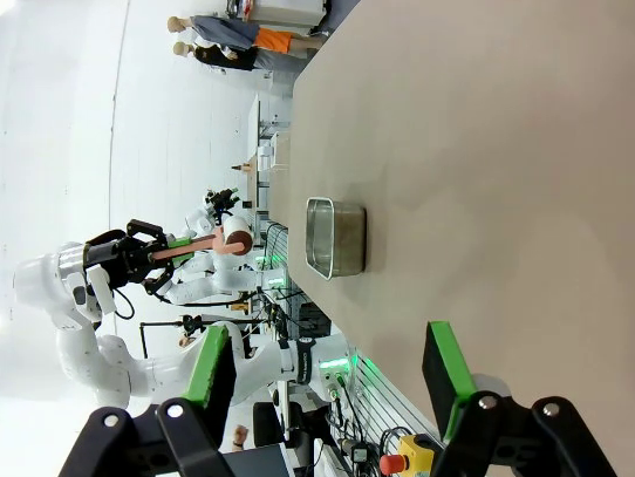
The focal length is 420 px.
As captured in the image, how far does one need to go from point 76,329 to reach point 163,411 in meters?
0.769

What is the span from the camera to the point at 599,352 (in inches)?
9.01

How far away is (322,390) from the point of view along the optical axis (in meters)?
1.128

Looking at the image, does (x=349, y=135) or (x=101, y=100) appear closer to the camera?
(x=349, y=135)

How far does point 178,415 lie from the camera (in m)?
0.098

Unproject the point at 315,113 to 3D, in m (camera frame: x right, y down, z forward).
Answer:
(-0.005, -0.292, 0.968)

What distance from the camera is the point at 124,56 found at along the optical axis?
3.952m

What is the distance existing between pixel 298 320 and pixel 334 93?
1.576 m

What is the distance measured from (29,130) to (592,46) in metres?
4.767

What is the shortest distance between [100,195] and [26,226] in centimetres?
88.2

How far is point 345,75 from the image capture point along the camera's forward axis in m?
0.748

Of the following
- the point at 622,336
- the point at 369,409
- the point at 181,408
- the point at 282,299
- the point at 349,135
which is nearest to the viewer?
the point at 181,408

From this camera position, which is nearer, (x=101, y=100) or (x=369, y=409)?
(x=369, y=409)

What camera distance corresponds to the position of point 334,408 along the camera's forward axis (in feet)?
3.801

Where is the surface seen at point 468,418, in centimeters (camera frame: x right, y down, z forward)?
(3.6, 4.4, 9.4)

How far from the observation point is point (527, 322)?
0.302 m

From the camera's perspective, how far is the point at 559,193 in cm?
27.1

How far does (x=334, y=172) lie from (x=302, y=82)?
1.365 ft

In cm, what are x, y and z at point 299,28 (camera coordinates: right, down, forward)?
(-19.1, -203.0, 380.1)

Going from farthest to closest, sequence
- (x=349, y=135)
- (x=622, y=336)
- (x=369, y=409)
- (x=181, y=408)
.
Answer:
(x=369, y=409) → (x=349, y=135) → (x=622, y=336) → (x=181, y=408)

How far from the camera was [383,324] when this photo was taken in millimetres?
586

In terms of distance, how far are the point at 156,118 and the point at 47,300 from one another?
386.8cm

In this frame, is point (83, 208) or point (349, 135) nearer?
point (349, 135)
